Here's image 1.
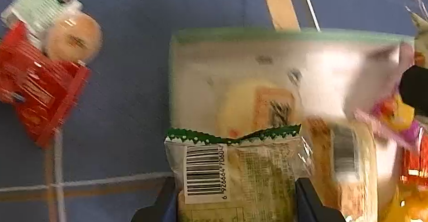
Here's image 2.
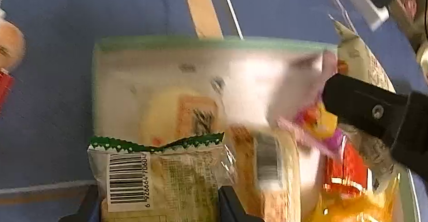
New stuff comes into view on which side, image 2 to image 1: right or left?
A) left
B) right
A)
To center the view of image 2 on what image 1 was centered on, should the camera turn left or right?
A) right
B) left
B)
